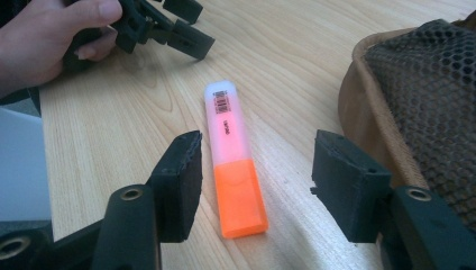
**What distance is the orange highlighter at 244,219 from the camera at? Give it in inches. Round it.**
5 in

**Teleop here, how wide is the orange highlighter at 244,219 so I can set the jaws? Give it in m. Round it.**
0.02 m

